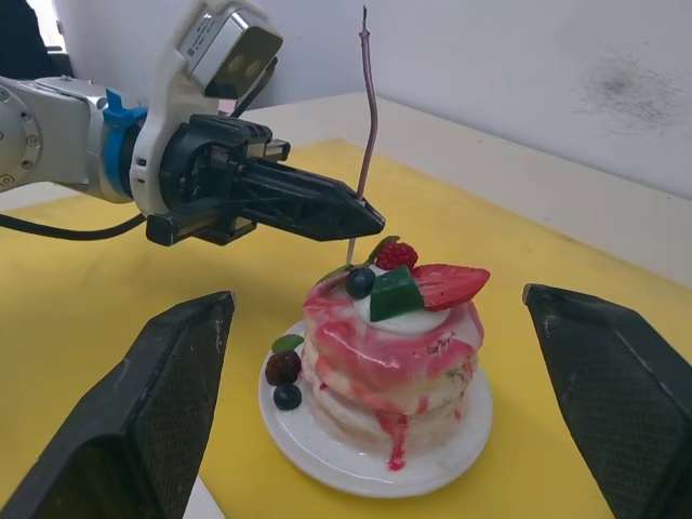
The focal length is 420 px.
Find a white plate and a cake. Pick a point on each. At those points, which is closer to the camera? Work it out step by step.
White plate: at (332, 462), depth ≈ 19.0 cm
Cake: at (393, 343), depth ≈ 17.0 cm
Compare the depths: 17.0 < 19.0
Closer to the camera: cake
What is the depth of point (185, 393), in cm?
7.2
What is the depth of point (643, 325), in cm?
7.2
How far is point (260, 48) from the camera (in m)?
0.208
